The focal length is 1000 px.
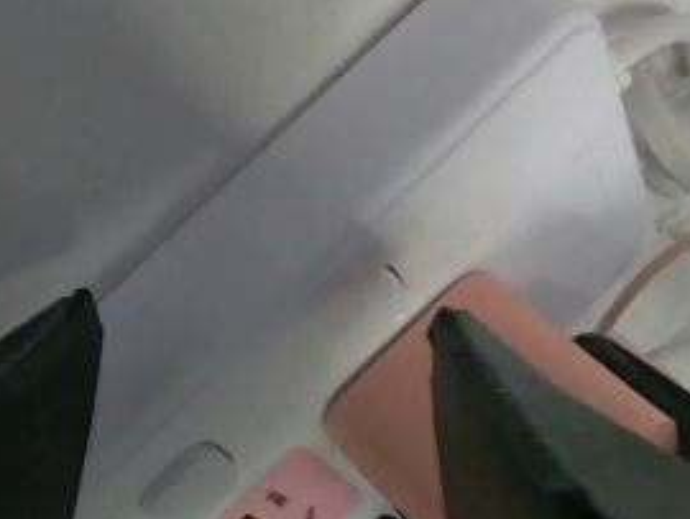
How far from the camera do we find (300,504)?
0.19 metres

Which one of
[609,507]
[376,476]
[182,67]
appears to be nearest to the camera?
[609,507]

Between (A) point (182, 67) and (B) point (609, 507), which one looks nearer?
(B) point (609, 507)

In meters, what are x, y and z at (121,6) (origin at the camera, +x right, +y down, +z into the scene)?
(-0.032, -0.037, 0.142)

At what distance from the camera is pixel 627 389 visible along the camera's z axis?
16.7 centimetres

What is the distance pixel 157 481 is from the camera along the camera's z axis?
0.16 meters

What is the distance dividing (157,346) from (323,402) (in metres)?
0.03

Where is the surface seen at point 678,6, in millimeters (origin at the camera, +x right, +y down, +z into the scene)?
(77, -58, 230)

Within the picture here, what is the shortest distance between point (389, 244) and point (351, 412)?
0.03 meters

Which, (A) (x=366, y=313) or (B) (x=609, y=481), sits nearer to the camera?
(B) (x=609, y=481)

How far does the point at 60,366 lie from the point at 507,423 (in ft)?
0.20

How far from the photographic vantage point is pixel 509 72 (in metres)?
0.16

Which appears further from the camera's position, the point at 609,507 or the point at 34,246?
the point at 34,246

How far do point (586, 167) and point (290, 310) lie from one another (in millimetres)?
62

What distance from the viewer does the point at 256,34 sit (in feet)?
0.52

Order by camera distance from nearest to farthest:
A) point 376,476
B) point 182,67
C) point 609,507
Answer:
point 609,507, point 182,67, point 376,476

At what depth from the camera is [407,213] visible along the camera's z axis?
0.530 ft

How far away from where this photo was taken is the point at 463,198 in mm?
168

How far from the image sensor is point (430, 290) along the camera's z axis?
0.577 feet

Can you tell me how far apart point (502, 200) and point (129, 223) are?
2.52 inches

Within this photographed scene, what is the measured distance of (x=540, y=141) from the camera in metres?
0.17

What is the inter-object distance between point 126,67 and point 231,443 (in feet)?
0.21

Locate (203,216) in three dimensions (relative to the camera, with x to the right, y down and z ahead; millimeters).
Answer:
(-25, -8, 173)
